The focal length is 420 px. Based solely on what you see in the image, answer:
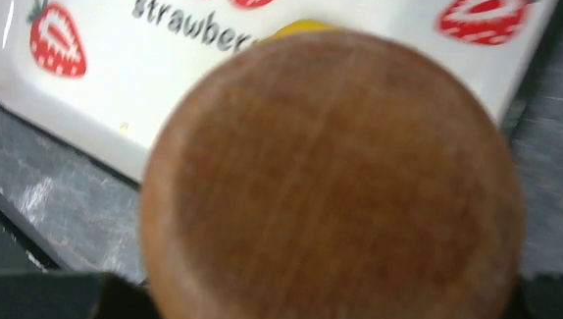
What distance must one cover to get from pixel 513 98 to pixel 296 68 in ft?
0.539

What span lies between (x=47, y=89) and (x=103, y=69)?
6.0 cm

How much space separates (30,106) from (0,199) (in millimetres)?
90

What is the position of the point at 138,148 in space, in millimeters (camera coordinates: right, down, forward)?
(-93, -7, 294)

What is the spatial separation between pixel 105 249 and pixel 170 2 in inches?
7.16

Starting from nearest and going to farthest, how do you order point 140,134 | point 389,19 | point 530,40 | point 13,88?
point 530,40, point 389,19, point 140,134, point 13,88

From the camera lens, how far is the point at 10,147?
363 mm

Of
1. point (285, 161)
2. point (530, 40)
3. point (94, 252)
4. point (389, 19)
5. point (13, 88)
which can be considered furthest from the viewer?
point (13, 88)

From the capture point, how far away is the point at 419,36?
7.92 inches

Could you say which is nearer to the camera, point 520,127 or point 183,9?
point 520,127

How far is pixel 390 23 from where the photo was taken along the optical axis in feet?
0.679

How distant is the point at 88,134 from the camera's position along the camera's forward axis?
31.7 centimetres

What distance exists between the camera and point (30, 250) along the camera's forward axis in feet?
1.197

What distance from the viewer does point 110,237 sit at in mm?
321

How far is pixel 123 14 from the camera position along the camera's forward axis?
0.290 m

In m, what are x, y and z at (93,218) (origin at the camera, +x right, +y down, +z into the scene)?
(-0.136, 0.043, 0.327)

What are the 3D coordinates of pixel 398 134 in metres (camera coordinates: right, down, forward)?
(0.016, -0.003, 0.055)

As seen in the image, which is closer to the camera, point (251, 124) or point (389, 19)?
point (251, 124)

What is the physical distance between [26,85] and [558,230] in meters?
0.369

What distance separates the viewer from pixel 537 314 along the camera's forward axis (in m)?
0.030

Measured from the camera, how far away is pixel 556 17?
0.566 feet

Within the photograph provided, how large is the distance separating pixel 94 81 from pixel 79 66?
0.059 feet

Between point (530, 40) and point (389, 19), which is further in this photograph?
point (389, 19)
